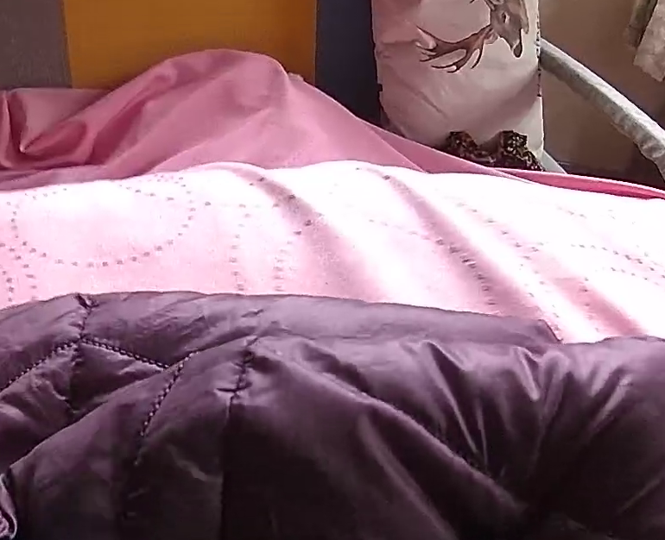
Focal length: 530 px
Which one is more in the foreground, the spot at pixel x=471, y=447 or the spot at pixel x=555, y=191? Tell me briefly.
Going with the spot at pixel x=471, y=447.
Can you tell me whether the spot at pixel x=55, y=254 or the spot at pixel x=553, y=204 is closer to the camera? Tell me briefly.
The spot at pixel x=55, y=254.
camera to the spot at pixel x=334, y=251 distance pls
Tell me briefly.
Approximately 0.239 m.
